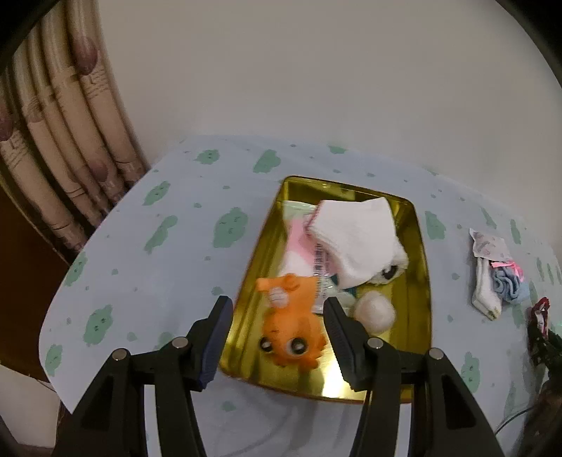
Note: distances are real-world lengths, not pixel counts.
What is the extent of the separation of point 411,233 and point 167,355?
0.25 metres

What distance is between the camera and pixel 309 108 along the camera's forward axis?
327mm

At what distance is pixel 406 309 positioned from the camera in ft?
0.62

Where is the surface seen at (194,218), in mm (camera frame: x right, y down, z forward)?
(-112, -32, 277)

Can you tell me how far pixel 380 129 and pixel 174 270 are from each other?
0.39 meters

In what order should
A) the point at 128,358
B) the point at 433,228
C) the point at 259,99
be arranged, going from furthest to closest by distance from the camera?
1. the point at 259,99
2. the point at 433,228
3. the point at 128,358

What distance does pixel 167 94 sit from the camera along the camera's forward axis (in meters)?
0.36

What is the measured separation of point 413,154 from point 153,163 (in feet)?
2.29

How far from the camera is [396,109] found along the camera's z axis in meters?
0.27

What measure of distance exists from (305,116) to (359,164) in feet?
0.43

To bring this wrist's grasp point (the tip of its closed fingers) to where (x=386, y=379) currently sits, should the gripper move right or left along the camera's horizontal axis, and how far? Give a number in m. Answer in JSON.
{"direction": "right", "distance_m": 0.035}

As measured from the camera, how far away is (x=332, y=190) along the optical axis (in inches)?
9.93

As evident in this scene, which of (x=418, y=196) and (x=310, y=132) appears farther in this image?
(x=310, y=132)

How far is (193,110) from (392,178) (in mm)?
427

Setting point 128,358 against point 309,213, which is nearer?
point 128,358

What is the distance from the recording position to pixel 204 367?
0.07m

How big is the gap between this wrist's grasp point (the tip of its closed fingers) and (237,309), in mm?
47

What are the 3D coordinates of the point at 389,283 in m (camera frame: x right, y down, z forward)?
(0.122, 0.045, 0.212)

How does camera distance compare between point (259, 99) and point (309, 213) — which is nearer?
point (309, 213)

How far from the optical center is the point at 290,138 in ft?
1.27

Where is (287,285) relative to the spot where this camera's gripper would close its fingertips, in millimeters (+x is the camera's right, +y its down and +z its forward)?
(7, -4, 22)

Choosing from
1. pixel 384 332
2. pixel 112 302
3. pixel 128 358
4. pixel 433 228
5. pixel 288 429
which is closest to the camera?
pixel 128 358

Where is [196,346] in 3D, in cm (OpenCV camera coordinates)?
(-3.1, 4.0, 7.2)

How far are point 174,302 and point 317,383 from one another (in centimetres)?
16.3

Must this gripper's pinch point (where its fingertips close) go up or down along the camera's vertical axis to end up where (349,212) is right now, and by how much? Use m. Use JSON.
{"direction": "up", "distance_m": 0.063}

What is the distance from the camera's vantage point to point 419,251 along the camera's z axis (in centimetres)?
19.0

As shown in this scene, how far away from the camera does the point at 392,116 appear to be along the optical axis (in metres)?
0.29
